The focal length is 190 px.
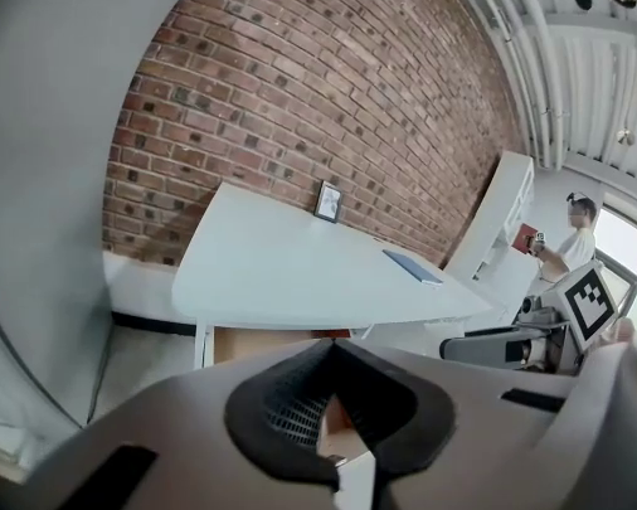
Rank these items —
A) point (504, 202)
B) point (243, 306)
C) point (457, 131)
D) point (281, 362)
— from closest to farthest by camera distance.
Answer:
1. point (281, 362)
2. point (243, 306)
3. point (457, 131)
4. point (504, 202)

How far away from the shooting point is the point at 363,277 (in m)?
0.391

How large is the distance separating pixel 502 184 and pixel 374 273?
1.621 m

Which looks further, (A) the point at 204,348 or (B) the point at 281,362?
(A) the point at 204,348

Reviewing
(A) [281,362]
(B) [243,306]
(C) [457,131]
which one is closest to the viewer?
(A) [281,362]

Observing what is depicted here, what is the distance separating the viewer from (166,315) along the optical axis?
731 millimetres

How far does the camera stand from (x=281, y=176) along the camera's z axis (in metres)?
0.690

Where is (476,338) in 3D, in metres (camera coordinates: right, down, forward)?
(0.155, 0.084, 0.147)

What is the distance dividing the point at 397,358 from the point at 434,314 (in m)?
0.370

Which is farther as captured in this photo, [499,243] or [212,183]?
[499,243]

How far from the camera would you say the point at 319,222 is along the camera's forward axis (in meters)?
0.707

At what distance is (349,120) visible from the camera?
2.186 feet

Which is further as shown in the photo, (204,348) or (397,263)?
(397,263)

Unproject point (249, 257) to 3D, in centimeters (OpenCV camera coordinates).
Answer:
(-9.8, 0.4, 26.7)

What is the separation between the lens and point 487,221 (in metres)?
1.202

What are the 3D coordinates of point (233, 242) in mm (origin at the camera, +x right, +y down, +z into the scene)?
(-132, -19, 284)

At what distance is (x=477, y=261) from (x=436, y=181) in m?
0.781

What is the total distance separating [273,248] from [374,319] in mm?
203

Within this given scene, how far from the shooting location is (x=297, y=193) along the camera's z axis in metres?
0.747

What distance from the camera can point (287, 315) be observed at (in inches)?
7.61

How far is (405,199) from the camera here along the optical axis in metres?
0.992

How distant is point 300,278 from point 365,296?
0.392 ft

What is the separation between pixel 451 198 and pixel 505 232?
678 mm
